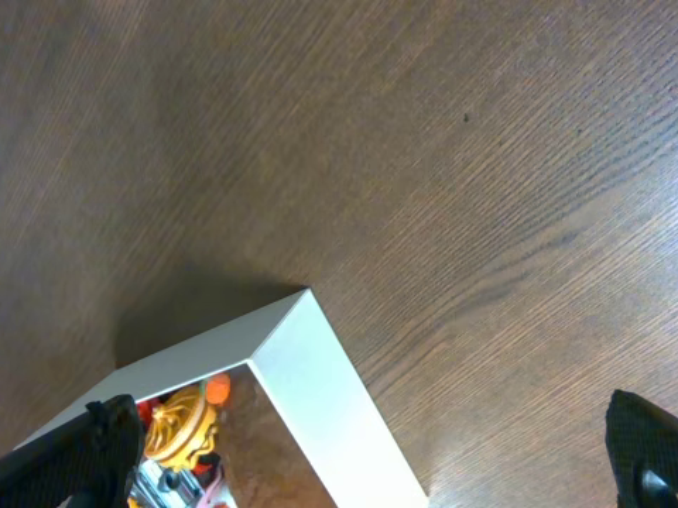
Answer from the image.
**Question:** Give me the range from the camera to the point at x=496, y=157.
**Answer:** 9.9 inches

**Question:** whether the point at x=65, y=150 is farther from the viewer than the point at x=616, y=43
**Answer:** yes

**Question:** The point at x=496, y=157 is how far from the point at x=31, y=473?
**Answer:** 9.6 inches

